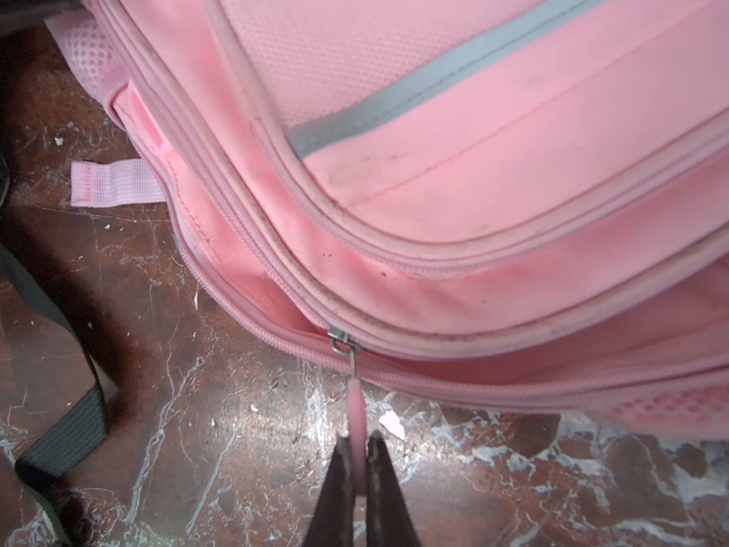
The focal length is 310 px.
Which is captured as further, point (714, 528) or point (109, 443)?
point (109, 443)

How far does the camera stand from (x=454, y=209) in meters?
0.099

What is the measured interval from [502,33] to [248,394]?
189mm

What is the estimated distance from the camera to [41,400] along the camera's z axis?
19.4 centimetres

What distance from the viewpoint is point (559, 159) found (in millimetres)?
94

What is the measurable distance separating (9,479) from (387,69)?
321 mm

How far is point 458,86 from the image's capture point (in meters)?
0.096

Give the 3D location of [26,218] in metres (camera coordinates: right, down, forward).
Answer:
(-0.225, -0.034, 0.199)

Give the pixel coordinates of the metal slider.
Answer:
(341,342)

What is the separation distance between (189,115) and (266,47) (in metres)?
0.033

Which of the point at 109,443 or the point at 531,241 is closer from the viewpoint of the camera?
the point at 531,241

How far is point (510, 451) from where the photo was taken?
15.4cm

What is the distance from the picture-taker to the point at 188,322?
18.1 cm

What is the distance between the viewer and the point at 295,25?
0.097 metres

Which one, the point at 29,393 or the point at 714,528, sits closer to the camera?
the point at 714,528

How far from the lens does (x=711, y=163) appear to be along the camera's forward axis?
9.0 centimetres

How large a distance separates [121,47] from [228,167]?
0.194 feet

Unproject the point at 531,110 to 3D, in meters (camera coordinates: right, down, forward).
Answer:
(0.051, -0.046, 0.095)
